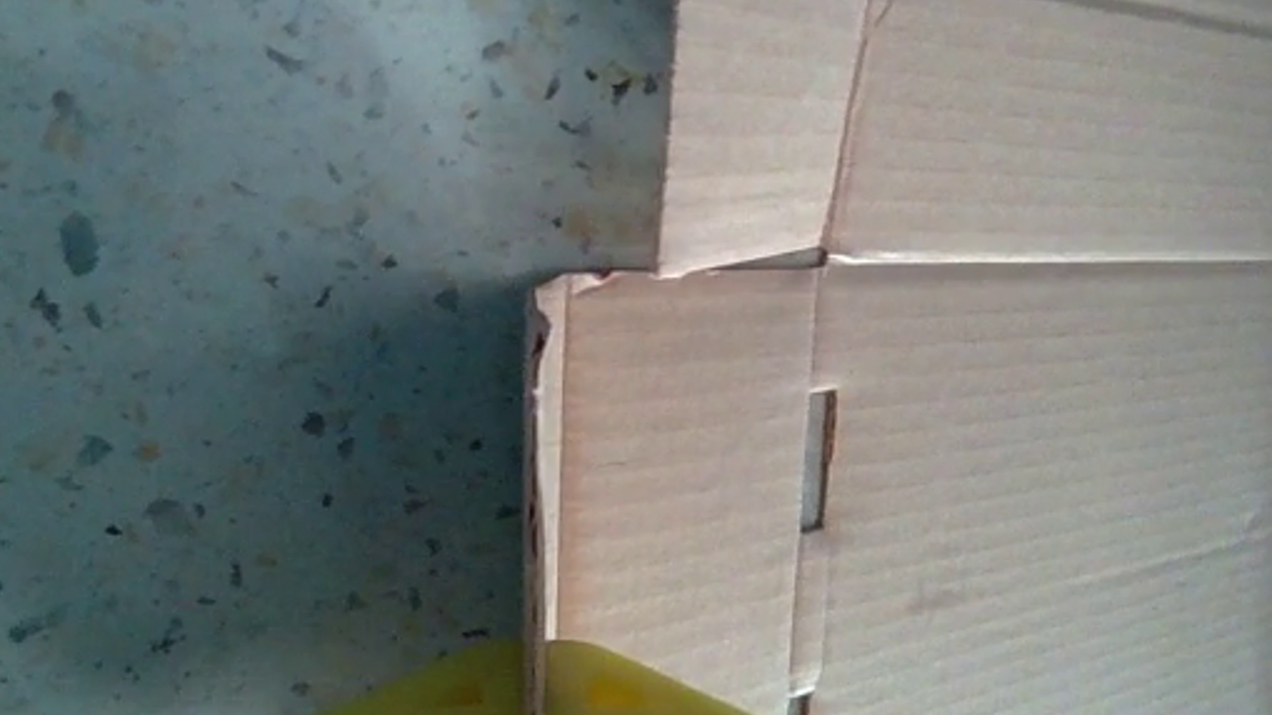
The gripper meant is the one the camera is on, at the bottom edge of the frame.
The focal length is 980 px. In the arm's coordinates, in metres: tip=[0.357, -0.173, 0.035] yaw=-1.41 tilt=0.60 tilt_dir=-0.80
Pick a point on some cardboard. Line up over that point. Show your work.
Cardboard: pixel (1035, 128)
Going straight down, the gripper lands at: (437, 605)
Error right in the picture ≈ 0.090 m
Error up in the picture ≈ 0.057 m
Picture right, in the arm's axes = (cos(yaw), sin(yaw)) = (cos(-1.41), sin(-1.41)) = (0.160, -0.987)
Picture up, in the arm's axes = (-sin(yaw), cos(yaw)) = (0.987, 0.160)
Move = error right * picture right + error up * picture up = 0.090 * (0.160, -0.987) + 0.057 * (0.987, 0.160) = (0.071, -0.080) m
Goal = tip + move = (0.357, -0.173) + (0.071, -0.080) = (0.428, -0.253) m
Distance to move = sqrt(0.071^2 + (-0.080)^2) = 0.107 m
Lined up to begin with (within 0.02 m)? 0.107 >= 0.02, so no
